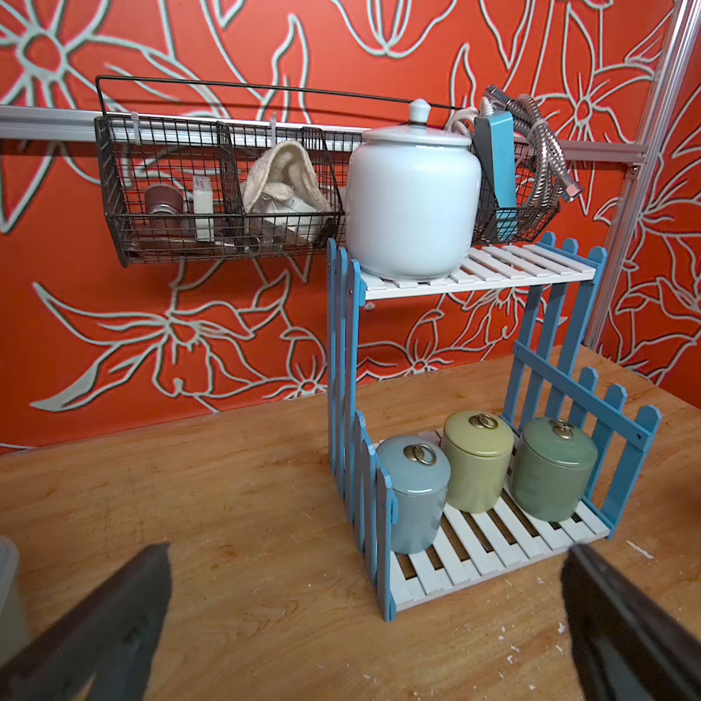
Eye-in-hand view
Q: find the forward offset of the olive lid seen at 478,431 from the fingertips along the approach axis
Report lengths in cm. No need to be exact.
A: around 29 centimetres
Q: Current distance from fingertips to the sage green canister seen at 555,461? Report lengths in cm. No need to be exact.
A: around 40 centimetres
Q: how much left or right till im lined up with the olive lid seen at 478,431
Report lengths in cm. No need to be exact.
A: right by 13 centimetres
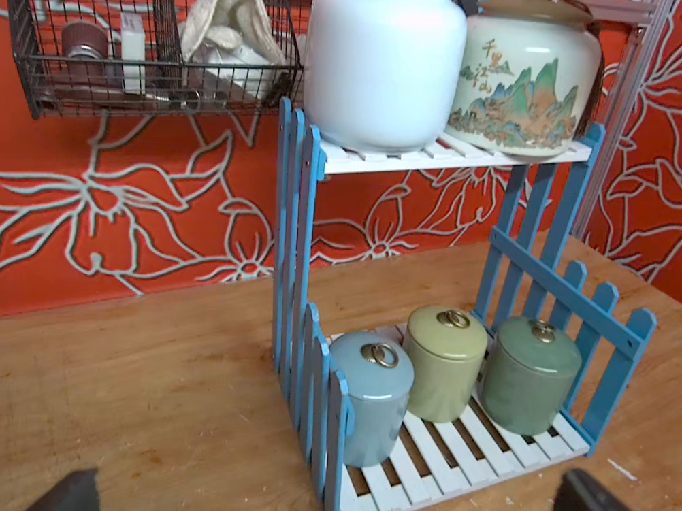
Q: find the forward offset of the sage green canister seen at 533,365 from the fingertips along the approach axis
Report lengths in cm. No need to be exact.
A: around 27 centimetres
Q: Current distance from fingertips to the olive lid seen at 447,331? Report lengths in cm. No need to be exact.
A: around 38 centimetres
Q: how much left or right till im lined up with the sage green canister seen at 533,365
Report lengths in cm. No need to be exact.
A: right by 20 centimetres
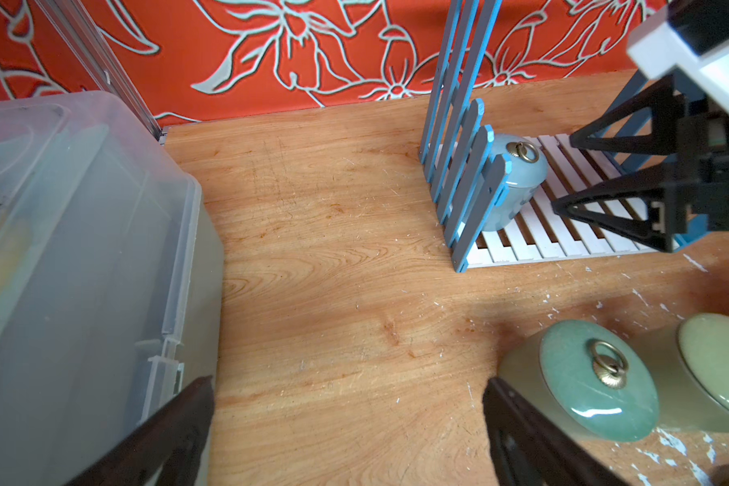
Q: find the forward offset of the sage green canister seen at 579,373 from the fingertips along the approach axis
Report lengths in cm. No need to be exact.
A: around 7 centimetres
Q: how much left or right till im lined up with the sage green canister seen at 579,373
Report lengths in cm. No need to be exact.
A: right by 17 centimetres
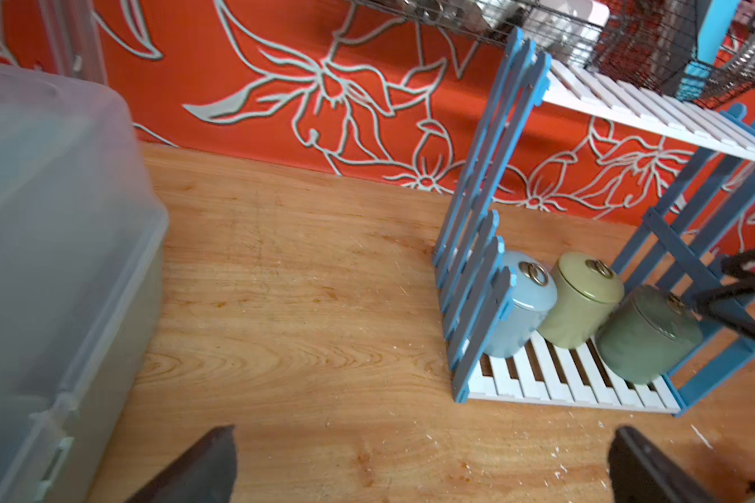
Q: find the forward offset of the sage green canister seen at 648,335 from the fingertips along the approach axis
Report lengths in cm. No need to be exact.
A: around 26 centimetres
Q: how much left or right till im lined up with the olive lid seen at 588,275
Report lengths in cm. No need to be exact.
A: right by 19 centimetres
